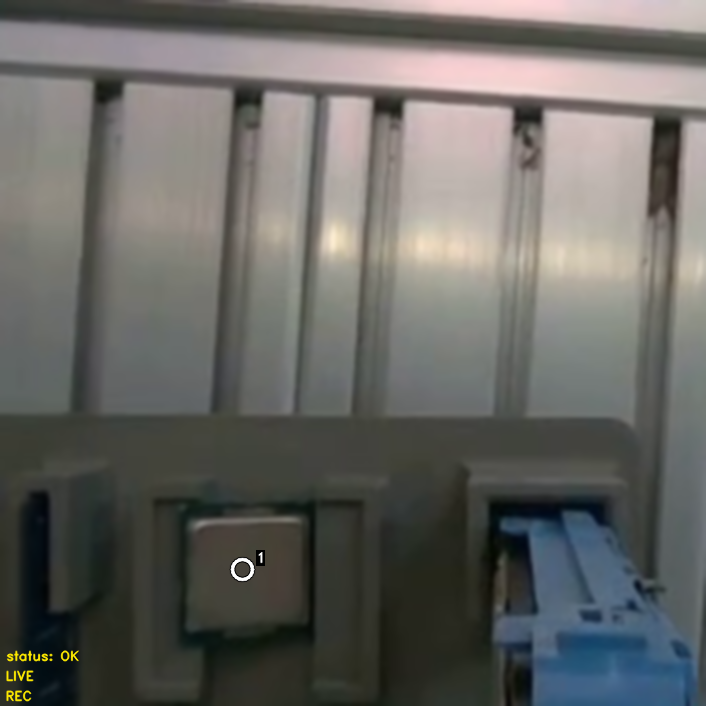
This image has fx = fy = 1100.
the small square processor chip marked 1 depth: 11 inches.
